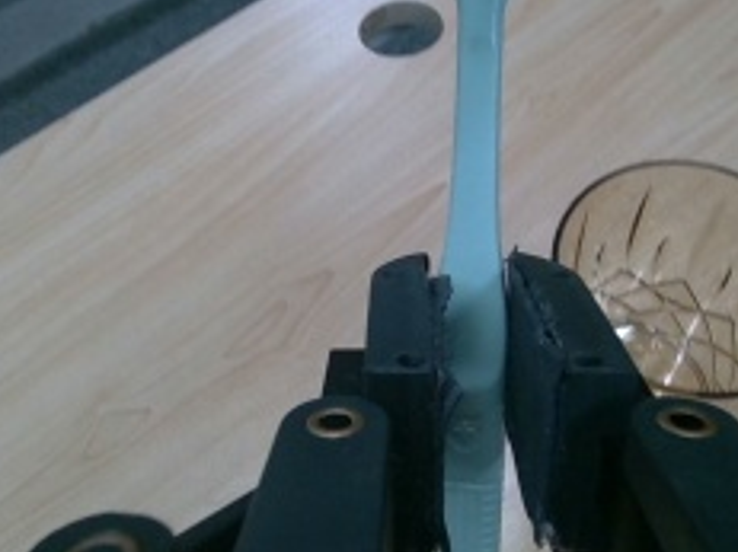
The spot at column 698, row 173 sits 20.7 centimetres from the camera.
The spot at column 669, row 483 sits 6.2 centimetres from the camera.
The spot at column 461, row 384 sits 10.0 centimetres from the camera.
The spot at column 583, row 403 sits 7.6 centimetres from the camera.
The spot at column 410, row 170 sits 35.0 centimetres from the camera.
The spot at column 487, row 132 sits 9.7 centimetres from the camera.
